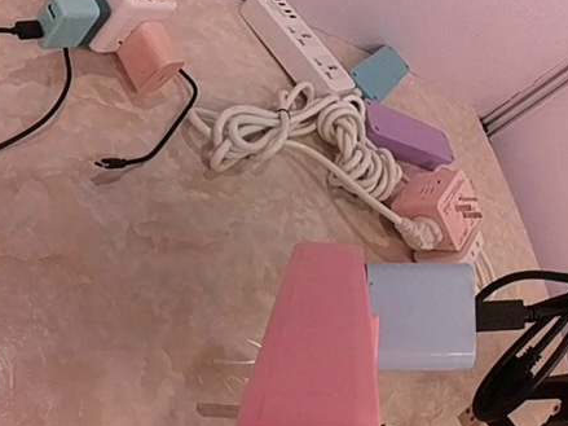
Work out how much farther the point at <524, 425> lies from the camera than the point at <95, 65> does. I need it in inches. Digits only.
4.5
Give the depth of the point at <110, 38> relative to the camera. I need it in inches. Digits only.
12.3
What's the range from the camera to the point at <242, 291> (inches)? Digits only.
13.0
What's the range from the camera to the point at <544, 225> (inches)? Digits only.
29.0
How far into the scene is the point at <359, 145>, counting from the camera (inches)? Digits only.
17.1
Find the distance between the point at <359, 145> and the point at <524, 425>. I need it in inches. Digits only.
15.3
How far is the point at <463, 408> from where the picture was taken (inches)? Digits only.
16.1
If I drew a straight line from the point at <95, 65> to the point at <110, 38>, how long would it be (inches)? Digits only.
1.6
